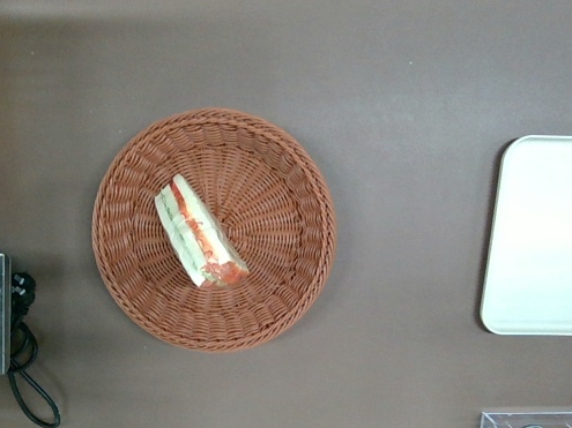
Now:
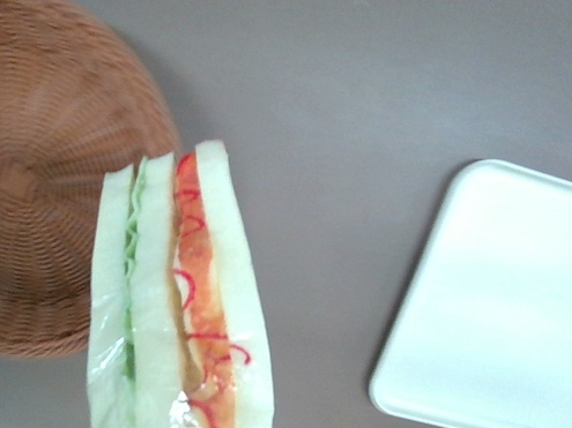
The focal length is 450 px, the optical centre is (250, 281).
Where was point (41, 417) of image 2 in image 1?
[244, 399]
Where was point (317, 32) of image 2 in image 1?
[388, 87]
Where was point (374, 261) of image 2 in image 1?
[461, 226]
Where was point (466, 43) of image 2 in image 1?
[487, 68]
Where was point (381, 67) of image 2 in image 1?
[435, 97]
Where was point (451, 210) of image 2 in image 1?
[506, 177]
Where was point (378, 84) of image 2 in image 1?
[436, 108]
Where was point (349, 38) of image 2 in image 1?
[410, 85]
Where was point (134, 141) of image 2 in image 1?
[288, 184]
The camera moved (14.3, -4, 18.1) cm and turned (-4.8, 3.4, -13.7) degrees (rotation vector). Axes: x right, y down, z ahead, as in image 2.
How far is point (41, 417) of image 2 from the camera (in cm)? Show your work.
Same point in image 1: (244, 399)
Lens distortion: small
Corrected for the turn = (244, 399) rotated by (4.8, -3.4, 13.7) degrees = (195, 352)
Parallax in x = 195 − 41 = 154 px
Pixels from centre = 195 − 250 = -55 px
Depth = (focal length × move right − pixels from centre × move ahead) / parallax = (450 × 14.3 − (-55) × 18.1) / 154 = (6435 − (-995.5)) / 154 = 7430.5 / 154 = 48.2 cm
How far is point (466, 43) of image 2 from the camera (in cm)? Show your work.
Same point in image 1: (487, 68)
Lens distortion: small
Corrected for the turn = (487, 68) rotated by (4.8, -3.4, 13.7) degrees = (510, 89)
Parallax in y = 89 − 43 = 46 px
Pixels from centre = 89 − 281 = -192 px
Depth = (focal length × move down − pixels from centre × move ahead) / parallax = (450 × (-4) − (-192) × 18.1) / 46 = (-1800 − (-3475.2)) / 46 = 1675.2 / 46 = 36.4 cm
